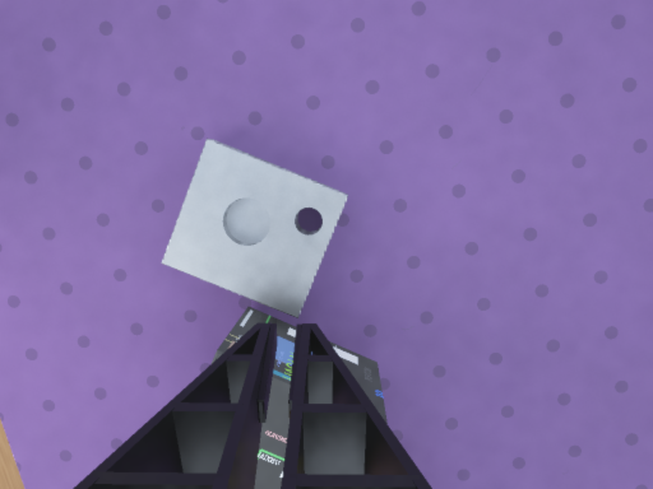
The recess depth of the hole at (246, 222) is 0.7 centimeters.
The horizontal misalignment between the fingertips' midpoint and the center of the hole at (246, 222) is 3.3 centimeters.
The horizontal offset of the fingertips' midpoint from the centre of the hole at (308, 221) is 1.4 centimeters.
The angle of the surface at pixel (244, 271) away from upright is 90 deg.
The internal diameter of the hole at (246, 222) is 2.1 centimeters.
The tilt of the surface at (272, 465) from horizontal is 0 deg.
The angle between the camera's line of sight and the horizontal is 82 deg.
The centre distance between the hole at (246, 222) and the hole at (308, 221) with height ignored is 2.7 centimeters.
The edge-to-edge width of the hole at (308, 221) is 1.2 centimeters.
